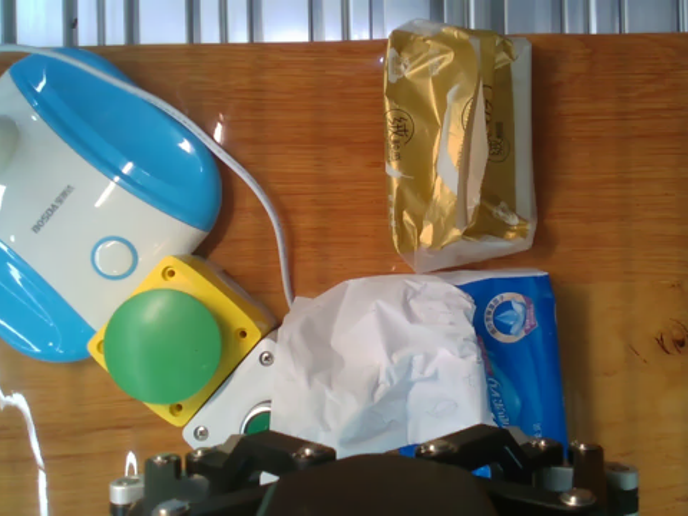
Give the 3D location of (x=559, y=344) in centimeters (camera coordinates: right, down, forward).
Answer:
(14.2, 5.7, 42.0)

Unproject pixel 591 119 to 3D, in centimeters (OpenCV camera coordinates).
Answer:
(16.3, -9.1, 41.8)

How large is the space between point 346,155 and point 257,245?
8.3cm

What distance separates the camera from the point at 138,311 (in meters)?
0.347

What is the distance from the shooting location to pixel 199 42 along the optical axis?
43.2 cm

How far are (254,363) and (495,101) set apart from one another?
207 mm

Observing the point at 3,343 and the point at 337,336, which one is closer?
the point at 337,336

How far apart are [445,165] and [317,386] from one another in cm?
14.6

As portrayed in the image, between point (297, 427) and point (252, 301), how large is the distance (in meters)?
0.092

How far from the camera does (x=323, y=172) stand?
0.427 meters

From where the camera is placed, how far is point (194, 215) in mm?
409

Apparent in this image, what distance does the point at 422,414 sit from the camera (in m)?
0.374

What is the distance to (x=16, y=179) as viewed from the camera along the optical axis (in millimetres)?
401

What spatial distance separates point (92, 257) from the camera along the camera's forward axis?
1.316 ft

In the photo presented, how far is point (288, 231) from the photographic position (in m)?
0.429

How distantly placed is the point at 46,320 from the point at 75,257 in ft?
0.141

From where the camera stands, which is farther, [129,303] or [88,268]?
[88,268]

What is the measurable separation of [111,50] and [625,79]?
33.7 centimetres

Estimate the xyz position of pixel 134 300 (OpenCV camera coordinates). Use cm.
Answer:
(-11.0, 2.2, 34.9)

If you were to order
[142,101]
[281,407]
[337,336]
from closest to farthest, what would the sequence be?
[281,407]
[337,336]
[142,101]

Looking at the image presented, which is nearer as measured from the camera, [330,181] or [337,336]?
[337,336]

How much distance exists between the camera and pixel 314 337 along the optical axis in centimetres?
37.4

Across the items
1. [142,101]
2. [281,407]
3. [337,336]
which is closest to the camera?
[281,407]
